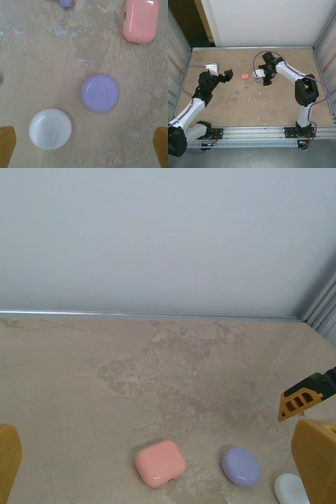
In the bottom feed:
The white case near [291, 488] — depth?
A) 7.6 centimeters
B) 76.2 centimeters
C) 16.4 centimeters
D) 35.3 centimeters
D) 35.3 centimeters

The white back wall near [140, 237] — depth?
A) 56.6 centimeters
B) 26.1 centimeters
A) 56.6 centimeters

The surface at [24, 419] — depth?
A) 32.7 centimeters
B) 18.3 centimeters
A) 32.7 centimeters

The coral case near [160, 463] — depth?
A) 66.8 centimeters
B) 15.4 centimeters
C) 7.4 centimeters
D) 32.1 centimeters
D) 32.1 centimeters

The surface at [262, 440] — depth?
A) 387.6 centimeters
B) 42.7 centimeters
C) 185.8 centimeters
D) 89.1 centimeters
B) 42.7 centimeters

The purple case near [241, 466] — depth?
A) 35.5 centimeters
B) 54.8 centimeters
A) 35.5 centimeters

